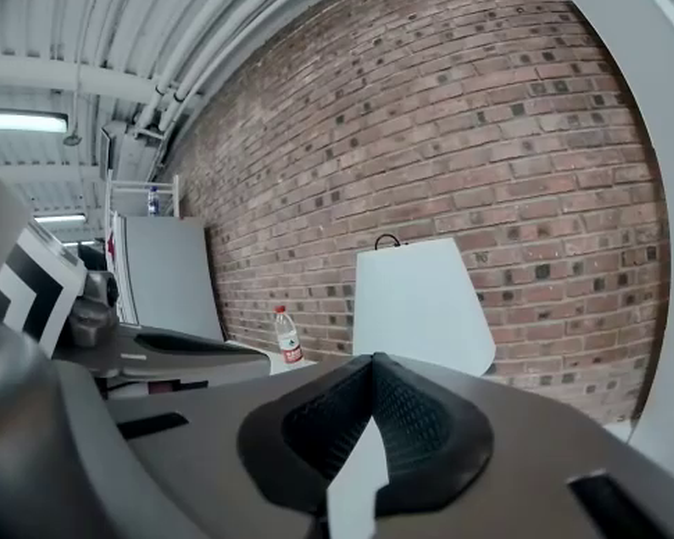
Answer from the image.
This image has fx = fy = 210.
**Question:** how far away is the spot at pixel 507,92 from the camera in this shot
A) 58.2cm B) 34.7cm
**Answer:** B

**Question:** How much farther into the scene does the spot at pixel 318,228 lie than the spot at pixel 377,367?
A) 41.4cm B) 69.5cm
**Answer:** B

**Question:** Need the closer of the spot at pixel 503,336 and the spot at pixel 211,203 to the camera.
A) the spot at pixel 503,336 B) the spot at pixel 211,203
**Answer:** A

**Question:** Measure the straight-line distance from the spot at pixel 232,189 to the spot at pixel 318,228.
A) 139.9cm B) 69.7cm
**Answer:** B

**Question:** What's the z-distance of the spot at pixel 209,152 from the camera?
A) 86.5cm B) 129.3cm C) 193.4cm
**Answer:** B

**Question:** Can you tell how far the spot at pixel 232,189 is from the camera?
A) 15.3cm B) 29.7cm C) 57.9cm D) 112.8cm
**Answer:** D

